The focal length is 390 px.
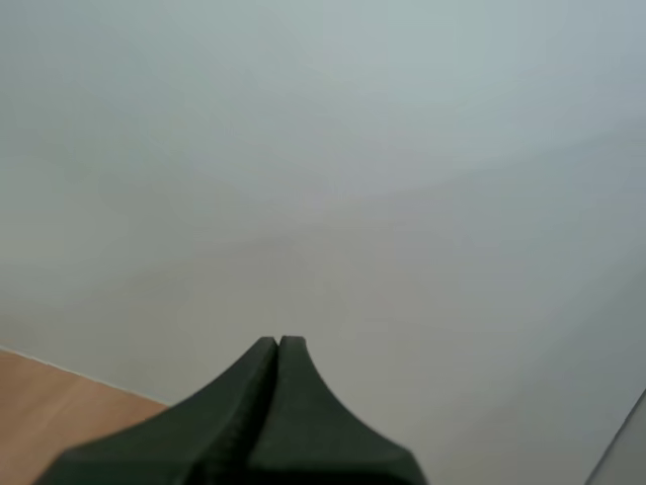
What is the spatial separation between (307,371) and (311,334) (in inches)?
15.25

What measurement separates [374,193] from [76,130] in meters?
0.335

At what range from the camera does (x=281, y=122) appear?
424 millimetres

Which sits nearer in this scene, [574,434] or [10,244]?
[10,244]

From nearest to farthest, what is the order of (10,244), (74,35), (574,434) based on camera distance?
(74,35) < (10,244) < (574,434)

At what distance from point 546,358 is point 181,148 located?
1.627ft

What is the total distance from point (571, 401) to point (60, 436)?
594 millimetres

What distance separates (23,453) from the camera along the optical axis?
1.238ft

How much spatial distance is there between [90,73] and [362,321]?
1.331ft

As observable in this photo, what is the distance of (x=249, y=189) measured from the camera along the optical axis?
43.8cm

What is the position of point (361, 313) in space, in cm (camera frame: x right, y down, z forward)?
(4.6, 8.4, 46.4)

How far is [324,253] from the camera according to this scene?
451mm

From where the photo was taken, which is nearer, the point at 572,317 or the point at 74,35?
the point at 74,35

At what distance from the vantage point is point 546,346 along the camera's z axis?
0.471 meters

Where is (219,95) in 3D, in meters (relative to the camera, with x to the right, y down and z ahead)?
(-0.111, -0.157, 0.420)

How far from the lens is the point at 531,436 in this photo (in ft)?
1.619

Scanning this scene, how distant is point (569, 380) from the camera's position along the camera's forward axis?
48.0cm

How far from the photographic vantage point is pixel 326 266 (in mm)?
453

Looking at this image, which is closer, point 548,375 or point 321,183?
point 321,183

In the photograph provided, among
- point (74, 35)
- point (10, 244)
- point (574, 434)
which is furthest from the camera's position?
point (574, 434)

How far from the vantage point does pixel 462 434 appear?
0.492 m

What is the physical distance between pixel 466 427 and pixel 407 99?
0.405 metres

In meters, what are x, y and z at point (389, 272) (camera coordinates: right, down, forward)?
(0.077, 0.035, 0.454)
